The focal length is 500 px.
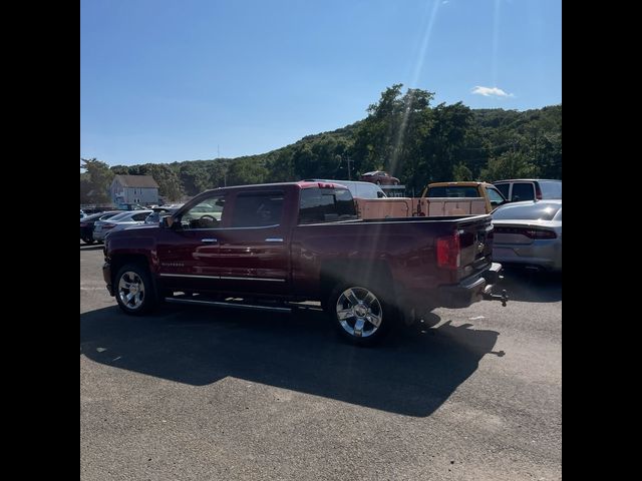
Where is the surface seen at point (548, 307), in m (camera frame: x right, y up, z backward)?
(3.42, -1.00, -7.47)

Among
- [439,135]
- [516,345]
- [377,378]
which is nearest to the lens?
[377,378]

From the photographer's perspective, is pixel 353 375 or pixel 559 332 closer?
pixel 353 375

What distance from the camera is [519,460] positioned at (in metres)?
3.15

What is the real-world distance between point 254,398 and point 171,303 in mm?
3993

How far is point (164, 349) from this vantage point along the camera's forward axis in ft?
19.1

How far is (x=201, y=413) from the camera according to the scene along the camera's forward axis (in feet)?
13.1

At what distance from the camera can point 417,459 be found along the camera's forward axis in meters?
3.20

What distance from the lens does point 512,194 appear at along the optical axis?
15867 mm

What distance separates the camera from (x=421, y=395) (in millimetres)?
4238

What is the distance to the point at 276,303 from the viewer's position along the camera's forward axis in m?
6.51

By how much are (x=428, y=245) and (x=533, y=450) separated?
2394mm

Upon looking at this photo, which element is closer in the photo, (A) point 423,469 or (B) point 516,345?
(A) point 423,469

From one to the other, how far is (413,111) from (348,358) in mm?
53573

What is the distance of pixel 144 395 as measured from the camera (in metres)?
4.41

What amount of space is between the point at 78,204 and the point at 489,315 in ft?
21.4

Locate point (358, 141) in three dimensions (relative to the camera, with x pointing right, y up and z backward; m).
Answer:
(4.53, 11.91, -59.84)

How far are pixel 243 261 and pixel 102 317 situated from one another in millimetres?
2813

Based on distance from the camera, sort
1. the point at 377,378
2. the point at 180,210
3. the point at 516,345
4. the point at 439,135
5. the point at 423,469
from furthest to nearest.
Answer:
the point at 439,135
the point at 180,210
the point at 516,345
the point at 377,378
the point at 423,469

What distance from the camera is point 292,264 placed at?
20.2ft

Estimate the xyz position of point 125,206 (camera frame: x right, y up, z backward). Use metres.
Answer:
(-18.49, 3.19, -47.06)

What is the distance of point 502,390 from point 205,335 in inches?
146

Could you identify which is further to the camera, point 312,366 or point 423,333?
point 423,333
